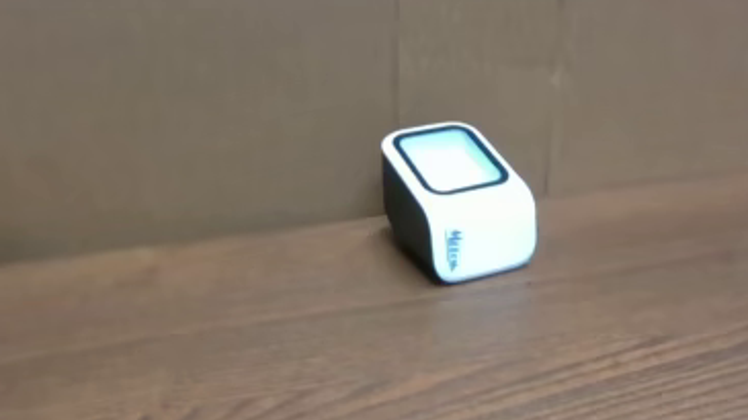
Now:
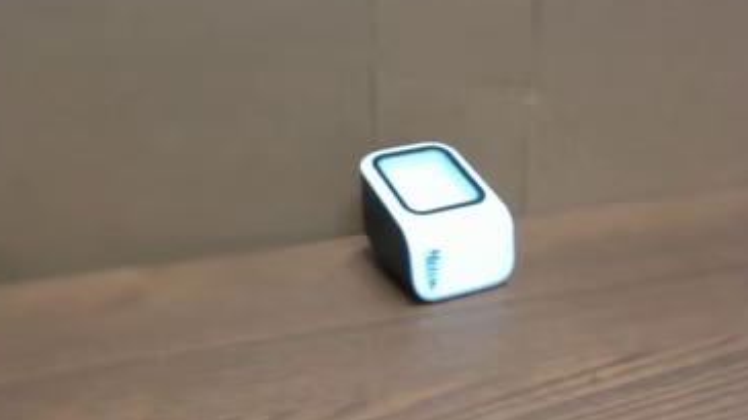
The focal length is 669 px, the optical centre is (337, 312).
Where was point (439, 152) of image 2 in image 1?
[461, 132]
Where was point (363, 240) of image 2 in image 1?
[383, 221]
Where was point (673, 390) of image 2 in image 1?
[698, 374]
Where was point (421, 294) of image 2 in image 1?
[441, 275]
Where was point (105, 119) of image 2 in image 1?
[125, 97]
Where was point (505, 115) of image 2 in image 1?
[528, 95]
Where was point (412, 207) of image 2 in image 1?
[434, 188]
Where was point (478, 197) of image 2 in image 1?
[500, 178]
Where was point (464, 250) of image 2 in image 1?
[485, 232]
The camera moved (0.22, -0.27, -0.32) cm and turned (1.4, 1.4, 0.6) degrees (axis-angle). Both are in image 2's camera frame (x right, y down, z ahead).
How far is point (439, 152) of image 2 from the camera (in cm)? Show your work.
In image 1: (461, 132)
Lens distortion: small
Corrected for the turn = (461, 132) rotated by (-1.4, -1.4, -0.6) degrees = (442, 149)
Shift in x = 442 - 439 = 3 px, too small to triangulate
Depth by eye ≈ 55.6 cm
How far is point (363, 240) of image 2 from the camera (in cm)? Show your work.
In image 1: (383, 221)
Lens distortion: small
Corrected for the turn = (383, 221) rotated by (-1.4, -1.4, -0.6) degrees = (366, 237)
Shift in x = 366 - 363 = 3 px, too small to triangulate
Depth by eye ≈ 62.2 cm
